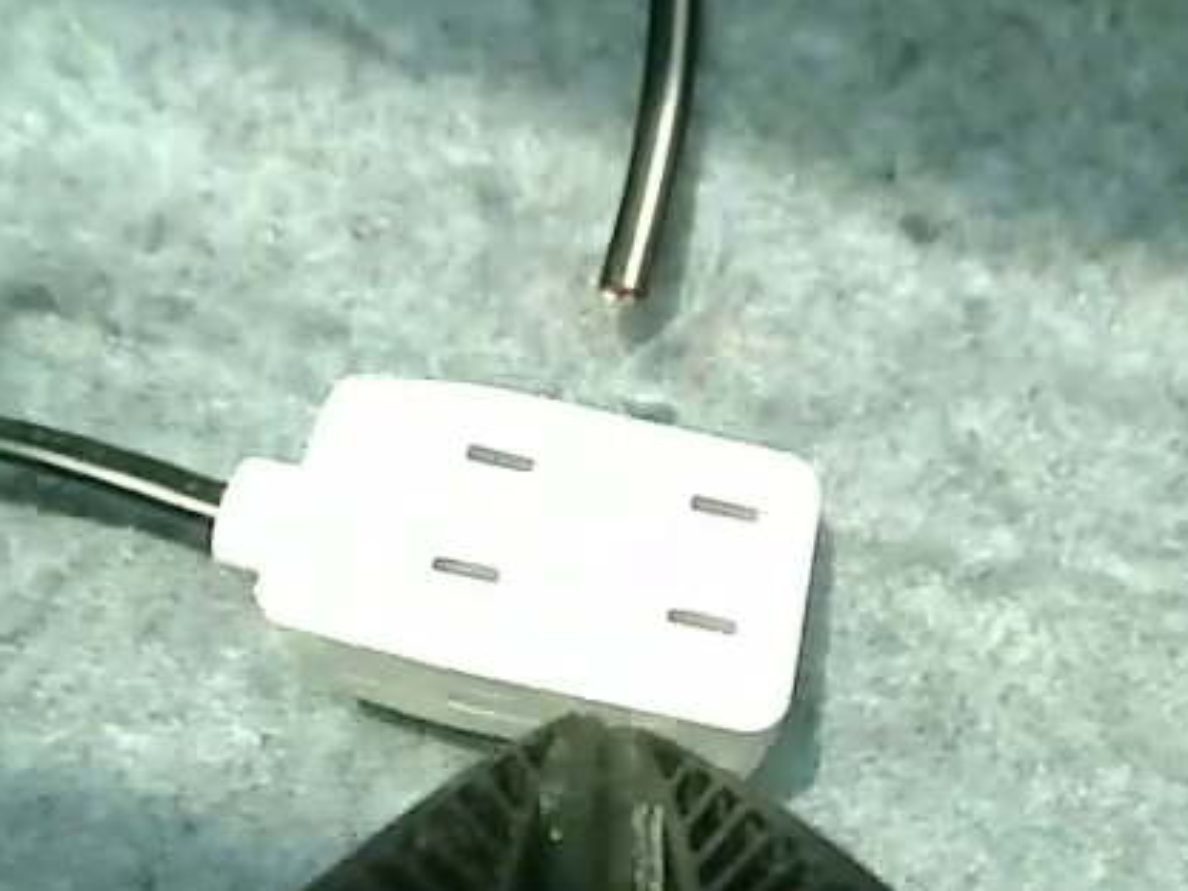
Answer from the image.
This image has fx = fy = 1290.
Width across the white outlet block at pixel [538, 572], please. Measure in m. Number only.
0.037
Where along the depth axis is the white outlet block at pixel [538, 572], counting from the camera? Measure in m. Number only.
0.126
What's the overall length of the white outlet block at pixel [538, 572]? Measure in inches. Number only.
2.4
